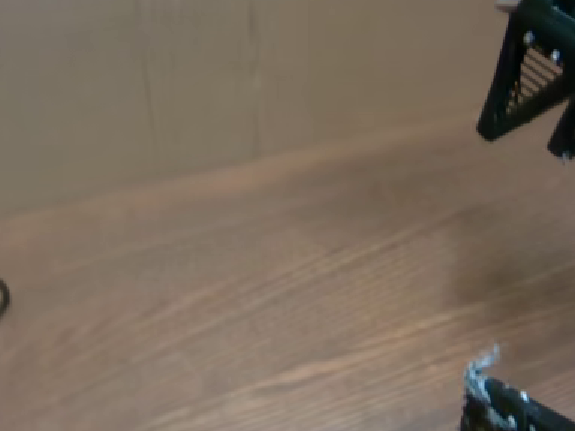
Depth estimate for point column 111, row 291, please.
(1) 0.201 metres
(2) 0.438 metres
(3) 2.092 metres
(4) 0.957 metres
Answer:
(2) 0.438 metres
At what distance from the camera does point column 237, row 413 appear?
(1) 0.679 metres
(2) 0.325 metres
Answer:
(2) 0.325 metres
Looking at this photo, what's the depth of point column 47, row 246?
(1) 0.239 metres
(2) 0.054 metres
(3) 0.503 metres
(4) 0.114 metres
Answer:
(3) 0.503 metres
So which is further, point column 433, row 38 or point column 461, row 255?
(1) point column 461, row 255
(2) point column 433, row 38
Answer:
(2) point column 433, row 38
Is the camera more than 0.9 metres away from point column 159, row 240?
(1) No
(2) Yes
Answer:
(1) No
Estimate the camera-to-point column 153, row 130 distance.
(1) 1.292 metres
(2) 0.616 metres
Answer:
(2) 0.616 metres
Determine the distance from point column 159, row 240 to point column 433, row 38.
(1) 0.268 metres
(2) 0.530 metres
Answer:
(2) 0.530 metres
